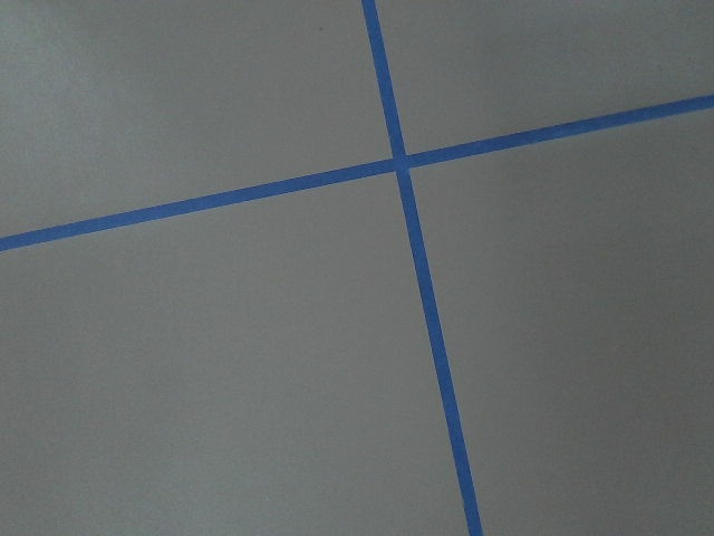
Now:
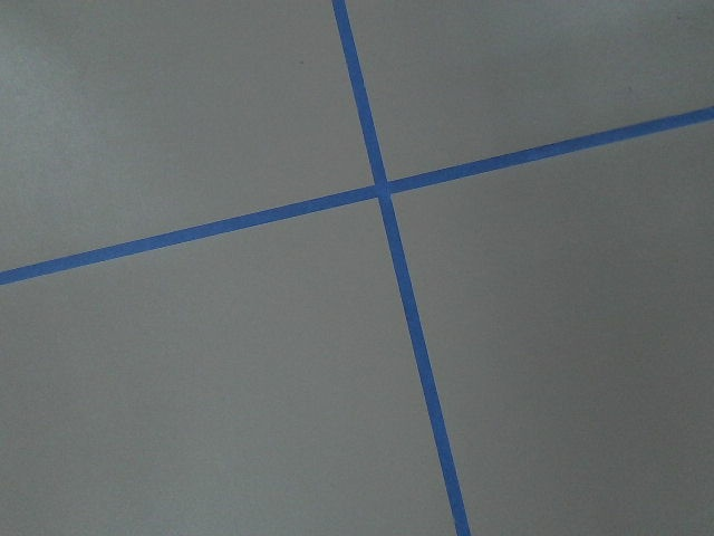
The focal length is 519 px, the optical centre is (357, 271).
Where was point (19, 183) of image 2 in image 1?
[26, 146]
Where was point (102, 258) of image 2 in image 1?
[110, 225]
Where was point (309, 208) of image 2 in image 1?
[325, 180]
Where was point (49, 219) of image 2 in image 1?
[57, 183]
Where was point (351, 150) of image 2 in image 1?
[370, 121]
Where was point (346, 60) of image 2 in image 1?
[367, 28]
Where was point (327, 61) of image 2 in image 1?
[347, 28]
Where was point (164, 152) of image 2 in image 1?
[176, 118]
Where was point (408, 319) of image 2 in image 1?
[423, 298]
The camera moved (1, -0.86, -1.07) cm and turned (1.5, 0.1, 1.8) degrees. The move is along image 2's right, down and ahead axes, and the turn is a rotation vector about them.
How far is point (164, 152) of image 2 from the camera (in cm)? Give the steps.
In image 1: (176, 118)
Lens distortion: small
Corrected for the turn = (176, 118) rotated by (-1.5, -0.1, -1.8) degrees = (172, 138)
Disparity in y = 138 - 152 = -14 px
Pixels from centre = 138 - 271 = -133 px
Depth = (focal length · move down - pixels from centre · move ahead) / disparity = (519 · (-0.86) - (-133) · (-1.07)) / (-14) = (-446.34 - 142.31) / (-14) = -588.65 / (-14) = 42.0 cm
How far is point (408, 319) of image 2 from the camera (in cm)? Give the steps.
In image 1: (423, 298)
Lens distortion: small
Corrected for the turn = (423, 298) rotated by (-1.5, -0.1, -1.8) degrees = (423, 310)
Disparity in x = 423 - 408 = 15 px
Pixels from centre = 423 - 357 = 66 px
Depth = (focal length · move right - pixels from centre · move ahead) / disparity = (519 · 1 - 66 · (-1.07)) / 15 = (519 - (-70.62)) / 15 = 589.62 / 15 = 39.3 cm
